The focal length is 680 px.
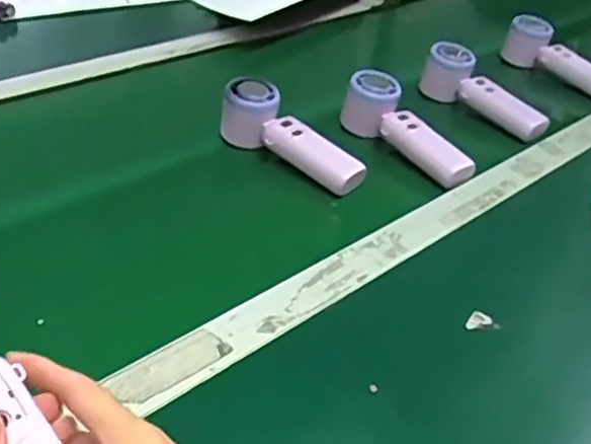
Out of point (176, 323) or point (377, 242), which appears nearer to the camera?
point (377, 242)

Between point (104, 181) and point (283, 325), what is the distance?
1.564ft

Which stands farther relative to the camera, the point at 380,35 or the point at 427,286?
the point at 380,35

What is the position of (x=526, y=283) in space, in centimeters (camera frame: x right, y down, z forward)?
(18.3, 4.9, 54.9)

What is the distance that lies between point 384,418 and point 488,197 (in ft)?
0.925

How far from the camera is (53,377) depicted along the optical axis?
1.097 feet

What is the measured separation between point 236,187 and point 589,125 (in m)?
0.428

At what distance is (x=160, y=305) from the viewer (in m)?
0.892

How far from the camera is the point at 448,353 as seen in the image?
0.497 metres

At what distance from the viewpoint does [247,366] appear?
0.466m

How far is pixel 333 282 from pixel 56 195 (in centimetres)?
50.6

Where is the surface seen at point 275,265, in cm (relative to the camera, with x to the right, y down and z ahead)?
(-2.4, 5.3, 83.4)

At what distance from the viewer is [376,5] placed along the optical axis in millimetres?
1098

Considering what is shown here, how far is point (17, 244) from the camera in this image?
2.963ft

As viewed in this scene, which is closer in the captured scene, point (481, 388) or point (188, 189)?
point (481, 388)

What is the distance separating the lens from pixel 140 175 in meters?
0.876

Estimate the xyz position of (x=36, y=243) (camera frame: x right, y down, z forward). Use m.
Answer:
(-0.348, 0.029, 0.902)

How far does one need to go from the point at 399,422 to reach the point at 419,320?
0.093 m

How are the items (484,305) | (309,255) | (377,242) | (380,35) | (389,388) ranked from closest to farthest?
(389,388), (484,305), (377,242), (309,255), (380,35)

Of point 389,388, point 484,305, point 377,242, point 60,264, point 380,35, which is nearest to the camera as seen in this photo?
point 389,388

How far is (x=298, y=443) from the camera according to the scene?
420 mm

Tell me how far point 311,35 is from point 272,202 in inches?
15.94

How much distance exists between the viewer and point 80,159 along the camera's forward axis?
895mm
